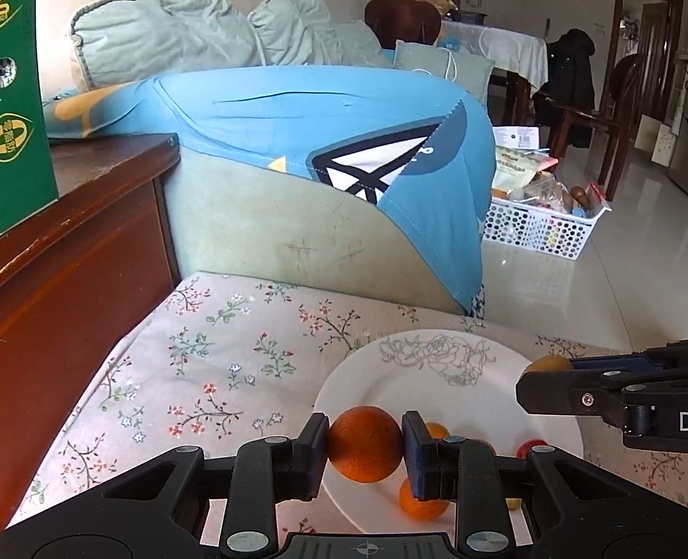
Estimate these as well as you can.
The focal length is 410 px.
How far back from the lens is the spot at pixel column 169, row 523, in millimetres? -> Looks like 58 millimetres.
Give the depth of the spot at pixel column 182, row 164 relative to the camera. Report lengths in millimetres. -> The depth is 386 millimetres.
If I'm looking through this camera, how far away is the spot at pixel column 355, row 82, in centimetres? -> It's roughly 31 centimetres from the lens.
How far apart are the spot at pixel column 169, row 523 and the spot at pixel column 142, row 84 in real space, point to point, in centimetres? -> Just about 44 centimetres.
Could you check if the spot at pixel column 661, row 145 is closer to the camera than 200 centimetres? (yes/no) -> no
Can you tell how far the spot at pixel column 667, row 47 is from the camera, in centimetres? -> It's about 284 centimetres away.
